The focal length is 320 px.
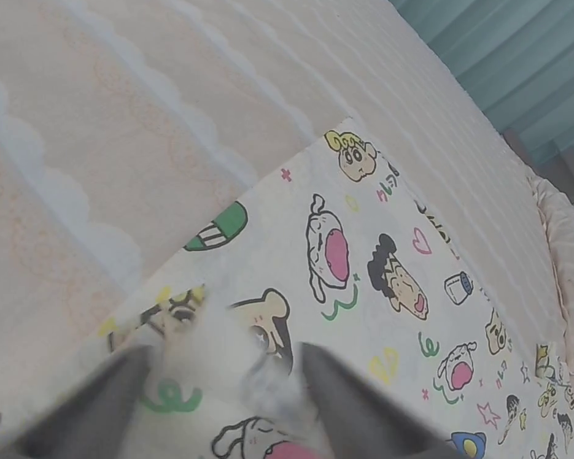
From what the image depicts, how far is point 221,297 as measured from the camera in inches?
4.69

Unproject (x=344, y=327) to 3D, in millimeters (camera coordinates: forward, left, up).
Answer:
(158, -29, -49)

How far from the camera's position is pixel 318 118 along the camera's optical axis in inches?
8.96

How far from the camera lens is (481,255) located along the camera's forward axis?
336 millimetres

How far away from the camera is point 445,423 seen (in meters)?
0.182

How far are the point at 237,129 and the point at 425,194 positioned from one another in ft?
0.678

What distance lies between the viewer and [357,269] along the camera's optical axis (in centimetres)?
18.2

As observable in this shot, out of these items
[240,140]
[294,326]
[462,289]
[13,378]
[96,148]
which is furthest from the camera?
[462,289]

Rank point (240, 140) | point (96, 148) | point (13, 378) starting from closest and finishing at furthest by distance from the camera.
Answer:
point (13, 378) < point (96, 148) < point (240, 140)

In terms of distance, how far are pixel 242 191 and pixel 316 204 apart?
0.048 meters

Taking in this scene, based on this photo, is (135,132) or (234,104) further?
(234,104)

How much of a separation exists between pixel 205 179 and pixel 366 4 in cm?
73.8

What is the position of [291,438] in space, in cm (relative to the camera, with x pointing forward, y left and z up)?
(10.9, -0.4, -7.7)

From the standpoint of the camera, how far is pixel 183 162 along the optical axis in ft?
0.448

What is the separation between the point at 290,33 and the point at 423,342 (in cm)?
28.3

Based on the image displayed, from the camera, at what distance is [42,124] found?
3.85 inches

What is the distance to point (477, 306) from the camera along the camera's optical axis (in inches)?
10.06

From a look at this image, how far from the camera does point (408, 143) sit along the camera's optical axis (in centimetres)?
32.8

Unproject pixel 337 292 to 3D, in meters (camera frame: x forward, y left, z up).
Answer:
(0.165, -0.026, -0.032)

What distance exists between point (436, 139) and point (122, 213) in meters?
0.419

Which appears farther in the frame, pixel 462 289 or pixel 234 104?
pixel 462 289

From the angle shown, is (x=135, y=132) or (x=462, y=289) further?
(x=462, y=289)

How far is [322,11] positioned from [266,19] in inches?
6.86
